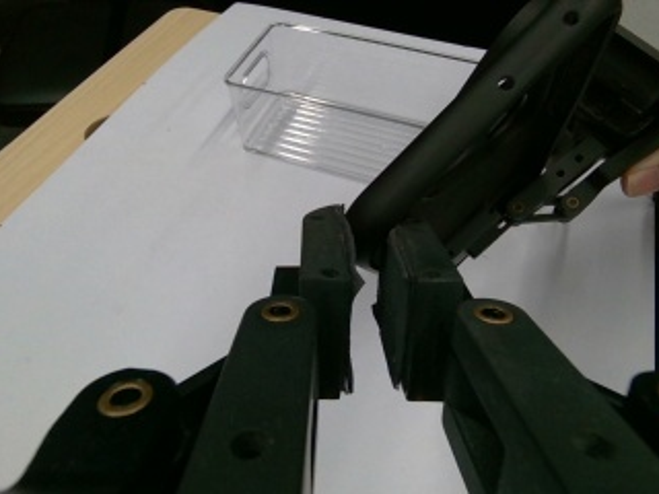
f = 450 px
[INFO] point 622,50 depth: 16.8 cm
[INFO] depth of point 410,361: 8.4 cm
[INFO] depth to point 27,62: 88.9 cm
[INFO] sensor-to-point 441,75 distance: 47.6 cm
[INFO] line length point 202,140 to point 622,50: 34.7 cm
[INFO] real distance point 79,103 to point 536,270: 49.5 cm
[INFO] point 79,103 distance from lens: 49.5 cm
